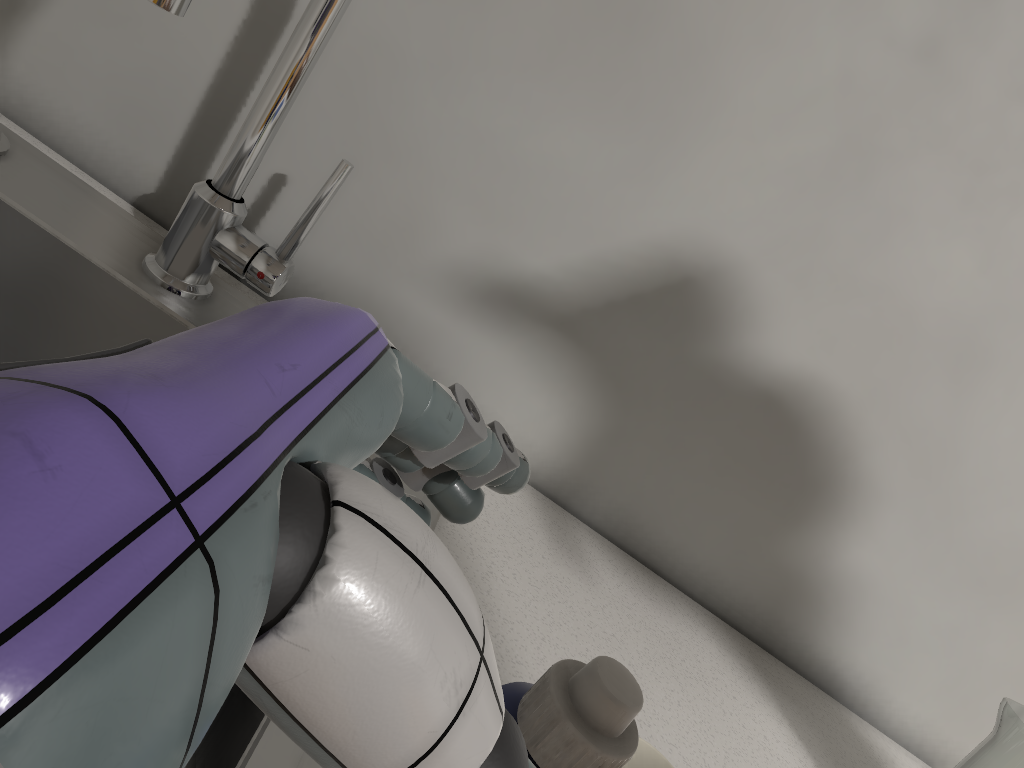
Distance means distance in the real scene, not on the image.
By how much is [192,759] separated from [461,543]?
209 millimetres

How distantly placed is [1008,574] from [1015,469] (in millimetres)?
104

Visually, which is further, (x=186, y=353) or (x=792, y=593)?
(x=792, y=593)

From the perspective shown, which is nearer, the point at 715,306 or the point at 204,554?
the point at 204,554

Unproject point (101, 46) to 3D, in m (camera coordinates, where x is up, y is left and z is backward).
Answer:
(0.274, 0.333, -0.607)

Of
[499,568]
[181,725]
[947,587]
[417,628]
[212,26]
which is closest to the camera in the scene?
[181,725]

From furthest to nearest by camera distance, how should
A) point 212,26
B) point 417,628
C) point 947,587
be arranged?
point 947,587, point 212,26, point 417,628

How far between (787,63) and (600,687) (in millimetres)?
506

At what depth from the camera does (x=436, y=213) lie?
0.622 meters

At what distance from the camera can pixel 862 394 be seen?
63.3 cm

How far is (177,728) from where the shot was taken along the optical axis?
6.6 centimetres

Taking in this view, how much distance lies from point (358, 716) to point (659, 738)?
469mm

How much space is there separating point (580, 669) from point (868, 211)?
48.6 cm

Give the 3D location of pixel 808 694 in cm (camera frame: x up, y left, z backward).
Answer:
(-29.1, -27.8, -70.0)

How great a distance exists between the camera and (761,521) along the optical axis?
26.74 inches

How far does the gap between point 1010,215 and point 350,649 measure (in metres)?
0.656

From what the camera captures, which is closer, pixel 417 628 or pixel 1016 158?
pixel 417 628

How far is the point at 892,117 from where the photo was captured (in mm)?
565

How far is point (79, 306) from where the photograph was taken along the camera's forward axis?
0.545m

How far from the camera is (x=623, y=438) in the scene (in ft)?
2.190

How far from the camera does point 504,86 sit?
58.5 centimetres

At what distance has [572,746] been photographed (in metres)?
0.219

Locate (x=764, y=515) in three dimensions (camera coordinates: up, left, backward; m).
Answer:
(-0.119, -0.229, -0.677)
